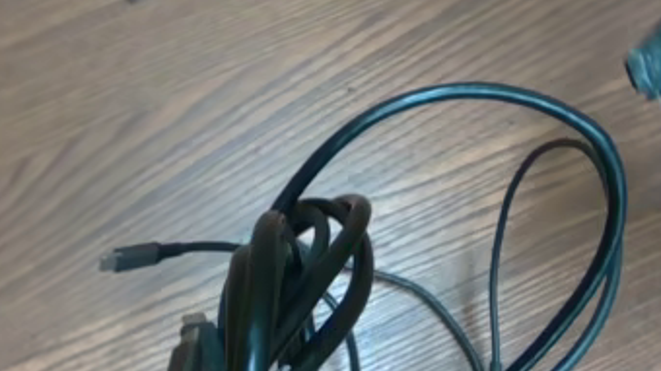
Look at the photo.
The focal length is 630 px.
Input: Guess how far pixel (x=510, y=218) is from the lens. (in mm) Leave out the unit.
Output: 410
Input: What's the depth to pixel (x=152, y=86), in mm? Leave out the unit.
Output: 420
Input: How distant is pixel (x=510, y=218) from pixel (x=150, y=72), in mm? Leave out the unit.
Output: 255
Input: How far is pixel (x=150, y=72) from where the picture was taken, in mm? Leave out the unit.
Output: 424
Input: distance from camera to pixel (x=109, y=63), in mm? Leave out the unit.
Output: 424
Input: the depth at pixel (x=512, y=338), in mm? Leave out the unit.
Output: 383
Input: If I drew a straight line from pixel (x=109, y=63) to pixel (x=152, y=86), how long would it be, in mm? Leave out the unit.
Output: 36
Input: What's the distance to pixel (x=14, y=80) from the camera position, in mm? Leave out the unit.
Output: 412
